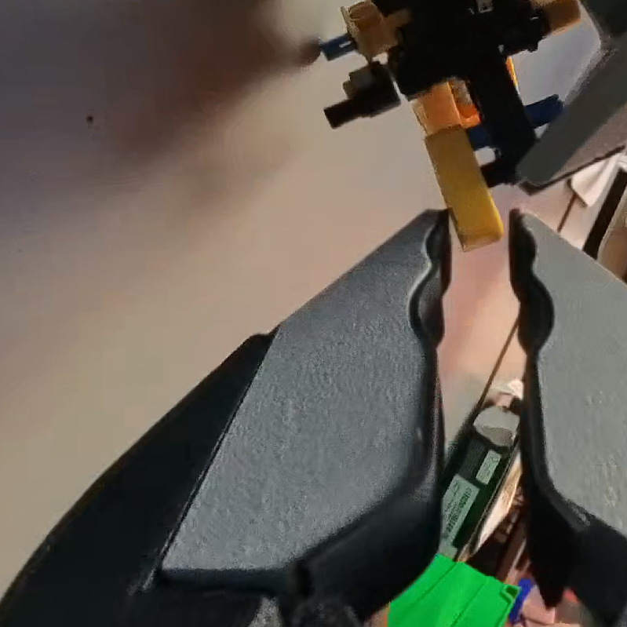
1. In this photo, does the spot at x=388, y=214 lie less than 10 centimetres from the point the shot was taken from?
No.
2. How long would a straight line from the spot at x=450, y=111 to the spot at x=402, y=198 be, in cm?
12.3 centimetres.
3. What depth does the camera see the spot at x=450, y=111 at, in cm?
12.4 centimetres.
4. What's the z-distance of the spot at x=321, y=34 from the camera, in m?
0.165 metres.
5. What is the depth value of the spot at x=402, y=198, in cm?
24.6 centimetres.
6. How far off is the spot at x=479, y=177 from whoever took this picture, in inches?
4.8 inches.
